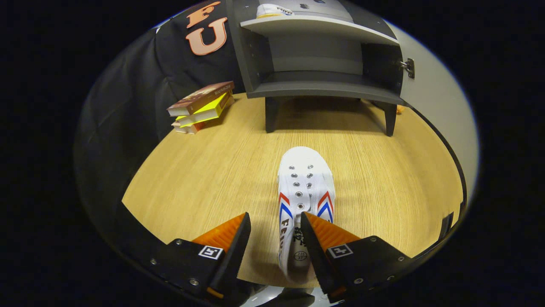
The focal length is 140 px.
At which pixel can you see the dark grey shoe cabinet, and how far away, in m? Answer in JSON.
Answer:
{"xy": [323, 90], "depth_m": 0.198}

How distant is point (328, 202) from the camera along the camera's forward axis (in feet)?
0.510

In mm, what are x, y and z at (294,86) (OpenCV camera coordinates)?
(31, -146, 215)

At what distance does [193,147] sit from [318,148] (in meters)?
0.306

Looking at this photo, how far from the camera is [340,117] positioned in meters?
0.334

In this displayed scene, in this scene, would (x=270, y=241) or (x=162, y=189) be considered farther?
(x=162, y=189)

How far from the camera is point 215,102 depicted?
342mm

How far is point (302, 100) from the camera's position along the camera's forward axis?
1.384 feet

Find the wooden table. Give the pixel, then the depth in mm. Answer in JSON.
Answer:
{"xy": [200, 175], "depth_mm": 254}

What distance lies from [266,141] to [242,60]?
194mm

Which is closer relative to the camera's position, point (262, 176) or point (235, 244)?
point (235, 244)

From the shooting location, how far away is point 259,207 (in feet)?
0.648

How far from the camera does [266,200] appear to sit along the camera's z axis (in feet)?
0.668

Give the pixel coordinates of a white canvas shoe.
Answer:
(305,179)

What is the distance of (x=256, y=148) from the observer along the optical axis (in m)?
0.285

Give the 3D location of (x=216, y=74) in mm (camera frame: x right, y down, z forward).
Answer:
(-297, -484, 527)

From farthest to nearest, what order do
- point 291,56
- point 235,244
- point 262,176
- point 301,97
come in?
point 301,97 → point 291,56 → point 262,176 → point 235,244

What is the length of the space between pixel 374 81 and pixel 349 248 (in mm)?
449

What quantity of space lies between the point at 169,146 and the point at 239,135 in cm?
25.6

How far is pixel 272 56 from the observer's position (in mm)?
329
